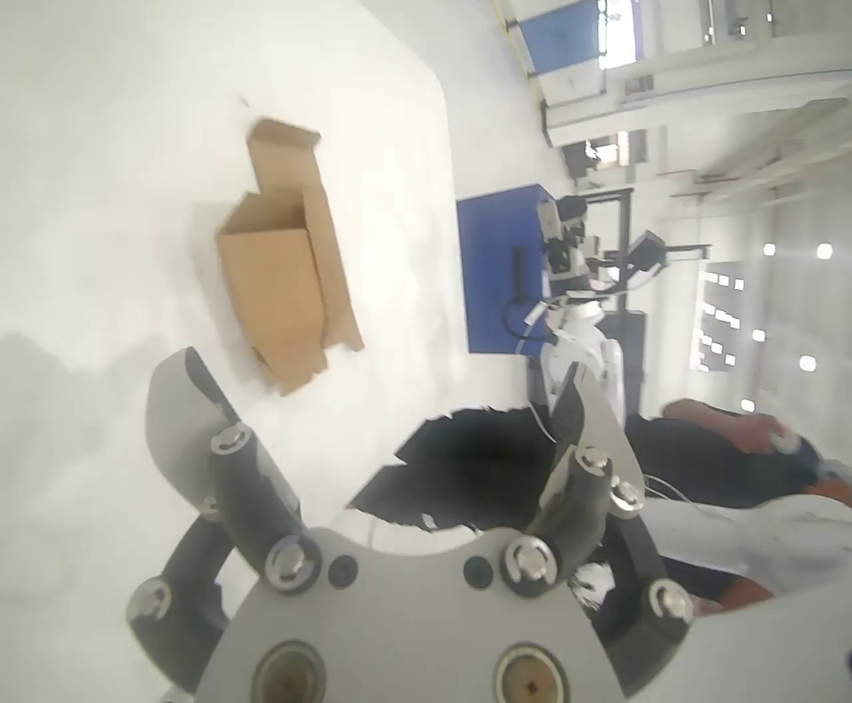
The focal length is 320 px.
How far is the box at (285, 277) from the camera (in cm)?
28.0
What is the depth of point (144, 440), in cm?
19.7
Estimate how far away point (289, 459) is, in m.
0.300
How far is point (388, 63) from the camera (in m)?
0.432
